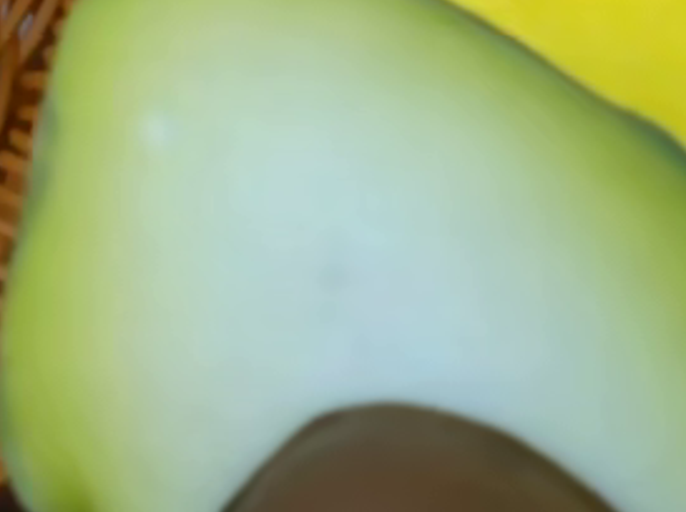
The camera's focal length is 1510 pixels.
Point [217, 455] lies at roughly 3.6in from the camera.
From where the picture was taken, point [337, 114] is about 3.5in away.
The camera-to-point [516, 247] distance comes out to 3.4in.
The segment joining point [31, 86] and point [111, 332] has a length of 5.5in.
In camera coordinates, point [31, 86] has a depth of 9.0in.
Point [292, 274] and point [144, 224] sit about 0.4in from each other.
